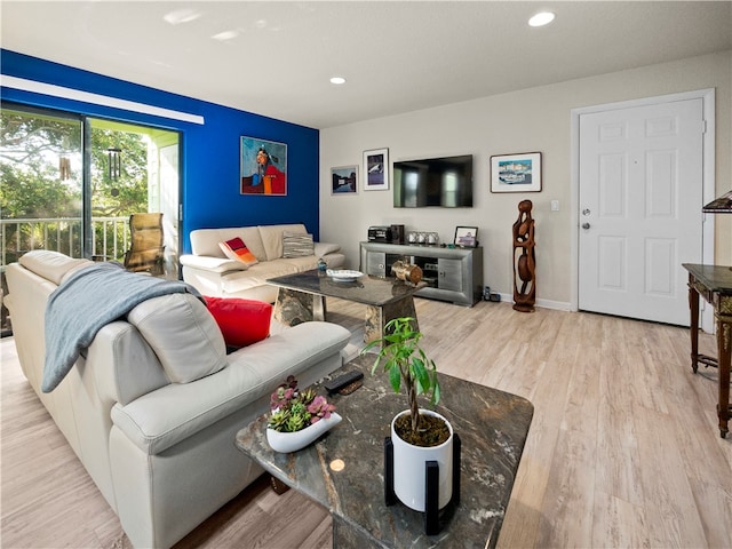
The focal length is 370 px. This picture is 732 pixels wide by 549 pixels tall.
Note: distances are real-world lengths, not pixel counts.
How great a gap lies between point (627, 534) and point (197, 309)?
1.61m

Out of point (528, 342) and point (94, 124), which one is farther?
point (94, 124)

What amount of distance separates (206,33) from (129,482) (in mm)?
2865

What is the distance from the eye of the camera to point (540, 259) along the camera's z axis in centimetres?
404

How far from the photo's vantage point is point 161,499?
1.07 metres

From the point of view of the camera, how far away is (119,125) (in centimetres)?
381

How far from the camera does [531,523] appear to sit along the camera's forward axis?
4.25ft

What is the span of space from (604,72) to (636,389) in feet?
9.67

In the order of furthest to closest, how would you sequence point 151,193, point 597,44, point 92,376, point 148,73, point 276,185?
point 276,185 > point 151,193 > point 148,73 > point 597,44 > point 92,376

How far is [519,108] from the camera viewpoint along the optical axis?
401 cm

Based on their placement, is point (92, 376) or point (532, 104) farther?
point (532, 104)

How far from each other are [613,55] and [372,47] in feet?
6.66

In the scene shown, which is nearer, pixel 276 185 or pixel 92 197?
pixel 92 197

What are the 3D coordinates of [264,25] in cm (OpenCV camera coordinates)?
(-70, -173, 257)

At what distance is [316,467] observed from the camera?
0.91 metres

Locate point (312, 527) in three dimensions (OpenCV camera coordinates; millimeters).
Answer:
(-184, 875, 1280)

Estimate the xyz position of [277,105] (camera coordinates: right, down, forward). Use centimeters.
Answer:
(-108, -205, 451)

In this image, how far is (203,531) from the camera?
127cm

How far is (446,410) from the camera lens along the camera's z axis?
46.0 inches

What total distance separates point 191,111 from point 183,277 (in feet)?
6.17

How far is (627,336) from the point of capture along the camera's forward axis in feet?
10.3

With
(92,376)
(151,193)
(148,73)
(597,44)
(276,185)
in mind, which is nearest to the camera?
(92,376)

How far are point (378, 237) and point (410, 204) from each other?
0.61 m
